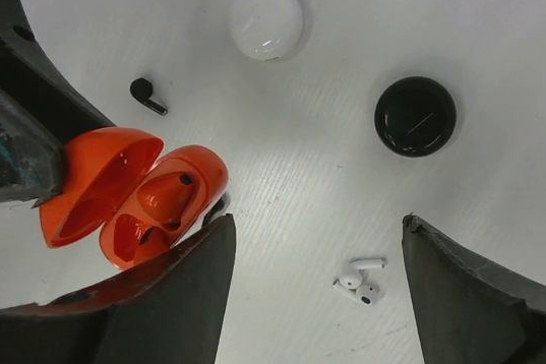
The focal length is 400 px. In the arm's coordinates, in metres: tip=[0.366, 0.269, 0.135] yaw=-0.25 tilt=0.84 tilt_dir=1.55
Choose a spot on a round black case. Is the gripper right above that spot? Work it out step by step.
Round black case: pixel (415, 115)
Spot straight below the gripper: (363, 188)
Offset right in the image ≈ 0.033 m
Offset up in the image ≈ 0.047 m
Image right, in the arm's axes = (cos(yaw), sin(yaw)) = (cos(-0.25), sin(-0.25)) = (0.969, -0.247)
Image up, in the arm's axes = (-sin(yaw), cos(yaw)) = (0.247, 0.969)
Move = offset right × image right + offset up × image up = 0.033 × (0.969, -0.247) + 0.047 × (0.247, 0.969) = (0.044, 0.037) m
Goal = tip + move = (0.366, 0.269) + (0.044, 0.037) = (0.410, 0.306) m
Distance to move = √(0.044² + 0.037²) = 0.057 m
Lined up (within 0.02 m)? 0.057 ≥ 0.02, so no
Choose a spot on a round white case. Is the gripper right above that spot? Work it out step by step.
Round white case: pixel (265, 22)
Spot straight below the gripper: (363, 188)
Offset right in the image ≈ -0.060 m
Offset up in the image ≈ 0.107 m
Image right, in the arm's axes = (cos(yaw), sin(yaw)) = (cos(-0.25), sin(-0.25)) = (0.969, -0.247)
Image up, in the arm's axes = (-sin(yaw), cos(yaw)) = (0.247, 0.969)
Move = offset right × image right + offset up × image up = -0.060 × (0.969, -0.247) + 0.107 × (0.247, 0.969) = (-0.032, 0.119) m
Goal = tip + move = (0.366, 0.269) + (-0.032, 0.119) = (0.334, 0.388) m
Distance to move = √((-0.032)² + 0.119²) = 0.123 m
Lined up (within 0.02 m)? 0.123 ≥ 0.02, so no
